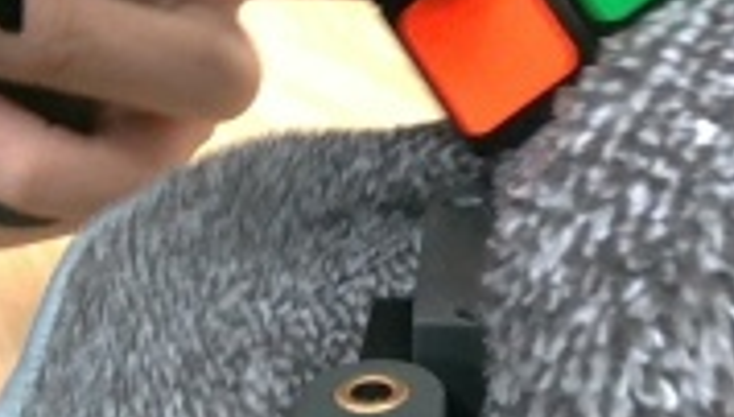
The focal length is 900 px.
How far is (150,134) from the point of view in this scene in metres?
0.170

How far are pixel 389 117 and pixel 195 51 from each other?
0.223 meters

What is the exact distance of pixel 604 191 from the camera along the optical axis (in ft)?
0.239

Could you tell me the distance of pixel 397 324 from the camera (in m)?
0.087

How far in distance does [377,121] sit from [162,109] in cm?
21.7

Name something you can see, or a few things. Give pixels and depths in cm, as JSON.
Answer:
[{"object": "grey fuzzy cloth", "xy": [694, 303], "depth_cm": 5.9}]

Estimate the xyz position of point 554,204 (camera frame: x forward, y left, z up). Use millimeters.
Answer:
(69, -15, 0)

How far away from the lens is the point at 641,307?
0.198ft

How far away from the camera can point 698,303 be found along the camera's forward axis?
58 millimetres

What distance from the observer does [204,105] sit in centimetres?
16.7

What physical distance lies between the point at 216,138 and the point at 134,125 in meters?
0.208

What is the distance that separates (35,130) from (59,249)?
0.174m

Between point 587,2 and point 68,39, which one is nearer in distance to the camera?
point 587,2

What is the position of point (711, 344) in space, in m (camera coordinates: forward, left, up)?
(0.058, -0.023, -0.009)

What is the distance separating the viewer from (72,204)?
16.7 centimetres

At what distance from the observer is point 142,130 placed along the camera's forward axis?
0.170 meters

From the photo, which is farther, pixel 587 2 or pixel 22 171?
pixel 22 171
